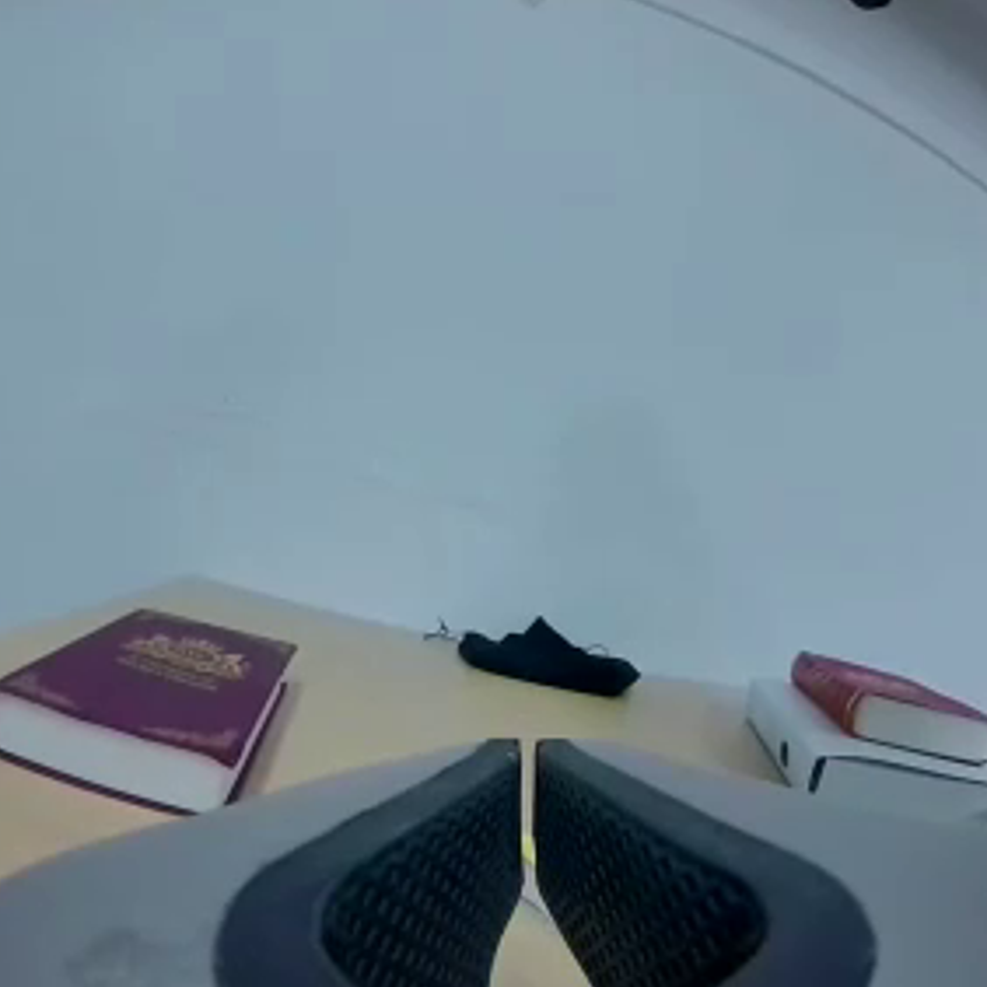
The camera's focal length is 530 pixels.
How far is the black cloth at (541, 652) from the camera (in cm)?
77.0
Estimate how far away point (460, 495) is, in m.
0.82
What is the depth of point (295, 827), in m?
0.07
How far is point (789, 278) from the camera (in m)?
0.93
